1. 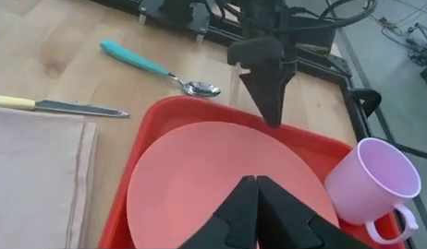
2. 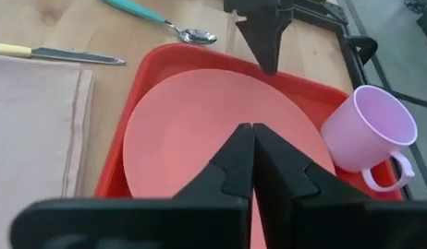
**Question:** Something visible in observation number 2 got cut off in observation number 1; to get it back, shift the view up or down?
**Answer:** down

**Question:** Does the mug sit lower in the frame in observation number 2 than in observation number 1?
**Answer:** no

